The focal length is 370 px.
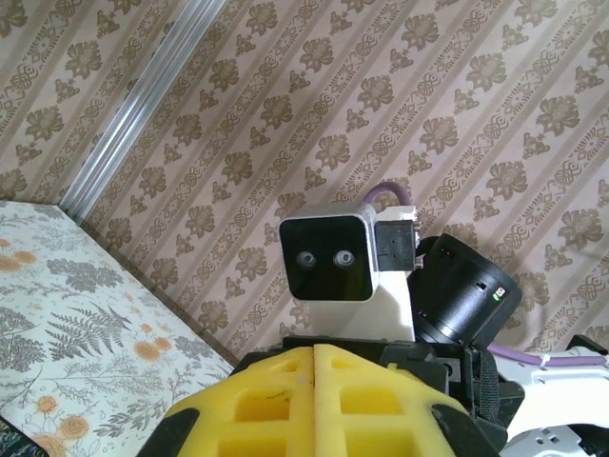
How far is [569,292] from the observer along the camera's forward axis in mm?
616

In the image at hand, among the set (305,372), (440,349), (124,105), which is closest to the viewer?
(305,372)

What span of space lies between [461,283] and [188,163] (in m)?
0.669

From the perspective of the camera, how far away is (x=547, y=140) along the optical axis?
628mm

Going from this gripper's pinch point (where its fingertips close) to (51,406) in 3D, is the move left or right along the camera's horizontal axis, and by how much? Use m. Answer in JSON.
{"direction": "left", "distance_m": 0.275}

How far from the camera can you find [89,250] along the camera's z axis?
0.705 metres

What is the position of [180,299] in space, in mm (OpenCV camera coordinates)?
(-265, 146, 768)

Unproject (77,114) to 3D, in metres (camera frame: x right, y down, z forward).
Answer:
(-0.438, -0.217, 0.697)

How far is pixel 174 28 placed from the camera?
0.748 m

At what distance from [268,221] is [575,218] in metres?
0.538

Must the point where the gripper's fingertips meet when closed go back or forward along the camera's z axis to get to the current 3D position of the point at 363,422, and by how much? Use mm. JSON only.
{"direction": "back", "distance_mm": 34}

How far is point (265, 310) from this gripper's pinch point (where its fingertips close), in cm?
65.0

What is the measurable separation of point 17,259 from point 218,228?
0.328 metres

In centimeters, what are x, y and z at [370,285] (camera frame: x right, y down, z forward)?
(2.7, 2.5, 16.2)

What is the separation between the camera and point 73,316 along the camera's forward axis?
0.528m

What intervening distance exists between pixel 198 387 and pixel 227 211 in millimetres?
334

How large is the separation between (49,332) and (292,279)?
458 millimetres

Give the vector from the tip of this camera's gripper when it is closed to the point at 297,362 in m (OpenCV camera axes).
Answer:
(-0.004, -0.005, -0.013)

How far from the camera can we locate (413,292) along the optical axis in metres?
0.235

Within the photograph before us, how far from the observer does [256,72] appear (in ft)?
2.443

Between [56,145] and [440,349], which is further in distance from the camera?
[56,145]

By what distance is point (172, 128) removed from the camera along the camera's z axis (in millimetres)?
782

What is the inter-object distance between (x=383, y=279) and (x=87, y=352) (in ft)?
1.563

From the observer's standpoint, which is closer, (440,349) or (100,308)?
(440,349)

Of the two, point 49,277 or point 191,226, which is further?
point 191,226

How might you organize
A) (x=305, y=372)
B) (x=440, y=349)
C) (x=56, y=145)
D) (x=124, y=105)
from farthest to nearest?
(x=124, y=105), (x=56, y=145), (x=440, y=349), (x=305, y=372)

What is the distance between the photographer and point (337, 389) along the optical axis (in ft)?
0.227
